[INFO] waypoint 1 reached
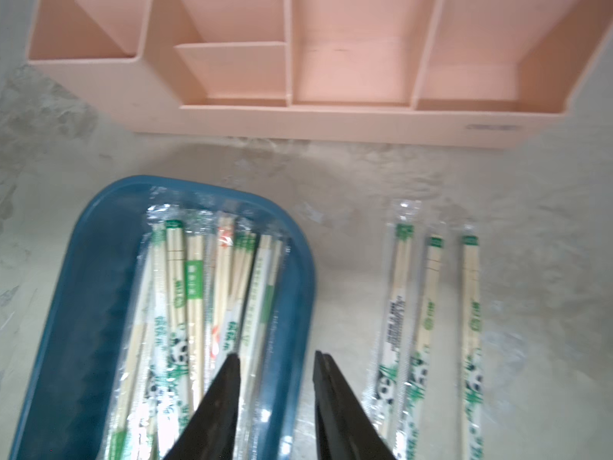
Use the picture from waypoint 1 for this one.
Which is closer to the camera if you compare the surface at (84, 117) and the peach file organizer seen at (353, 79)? peach file organizer seen at (353, 79)
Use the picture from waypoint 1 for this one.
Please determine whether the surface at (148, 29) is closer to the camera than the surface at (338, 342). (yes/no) Yes.
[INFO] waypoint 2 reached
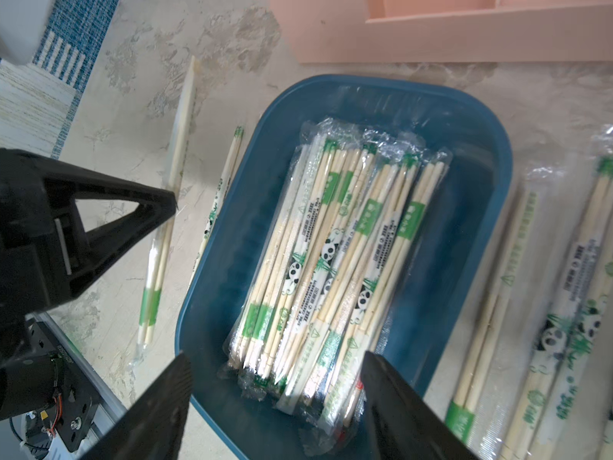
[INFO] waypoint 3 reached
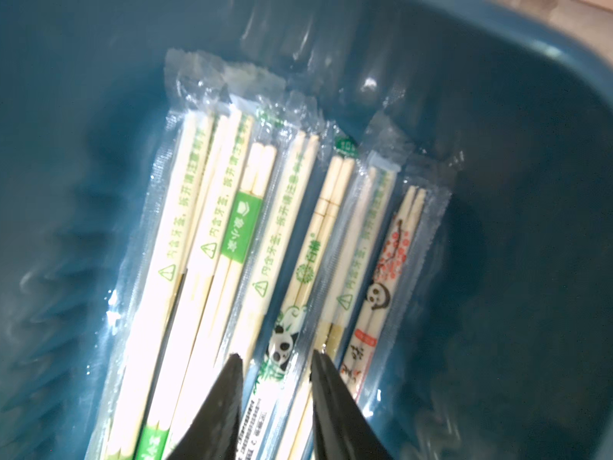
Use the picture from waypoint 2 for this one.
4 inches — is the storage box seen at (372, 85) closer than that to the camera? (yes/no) No.
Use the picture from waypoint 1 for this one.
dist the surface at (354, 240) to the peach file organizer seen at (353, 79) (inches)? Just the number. 4.4
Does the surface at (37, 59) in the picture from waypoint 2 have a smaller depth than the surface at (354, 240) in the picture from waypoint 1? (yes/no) No.
